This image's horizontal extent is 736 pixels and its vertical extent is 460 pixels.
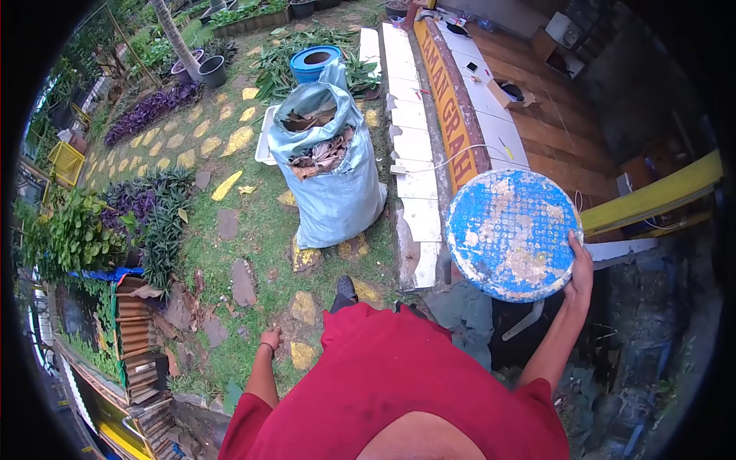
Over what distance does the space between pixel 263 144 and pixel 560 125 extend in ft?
9.00

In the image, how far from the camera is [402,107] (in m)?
1.79

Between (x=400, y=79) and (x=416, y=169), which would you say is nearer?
(x=416, y=169)

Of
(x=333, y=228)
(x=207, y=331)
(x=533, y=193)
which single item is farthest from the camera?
(x=207, y=331)

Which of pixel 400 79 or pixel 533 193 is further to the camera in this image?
pixel 400 79

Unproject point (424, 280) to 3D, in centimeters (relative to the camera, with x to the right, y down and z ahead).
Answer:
(34.9, 28.9, 151.2)

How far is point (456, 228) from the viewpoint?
47.0cm

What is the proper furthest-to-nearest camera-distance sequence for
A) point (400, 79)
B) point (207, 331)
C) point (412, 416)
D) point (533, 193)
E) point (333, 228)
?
point (400, 79), point (207, 331), point (333, 228), point (533, 193), point (412, 416)

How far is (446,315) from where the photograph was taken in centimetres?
131.6

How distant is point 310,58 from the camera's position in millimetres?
1127

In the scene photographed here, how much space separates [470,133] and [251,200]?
1699 millimetres

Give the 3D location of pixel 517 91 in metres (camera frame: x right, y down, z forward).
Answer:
(1.292, -1.286, 1.483)

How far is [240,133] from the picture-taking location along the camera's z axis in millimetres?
1870

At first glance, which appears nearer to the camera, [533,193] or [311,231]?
[533,193]

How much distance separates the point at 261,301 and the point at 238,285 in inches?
9.20

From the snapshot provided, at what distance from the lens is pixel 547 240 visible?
1.225 feet

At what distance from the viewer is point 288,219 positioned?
1.63 m

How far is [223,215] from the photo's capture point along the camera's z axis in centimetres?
165.8

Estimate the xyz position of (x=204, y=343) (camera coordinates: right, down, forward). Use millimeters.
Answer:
(-1405, 906, 1462)

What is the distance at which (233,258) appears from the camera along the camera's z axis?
1.58 metres

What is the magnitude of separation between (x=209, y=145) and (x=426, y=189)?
209.5cm

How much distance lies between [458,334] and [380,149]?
1.50 meters

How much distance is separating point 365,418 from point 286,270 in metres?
1.48
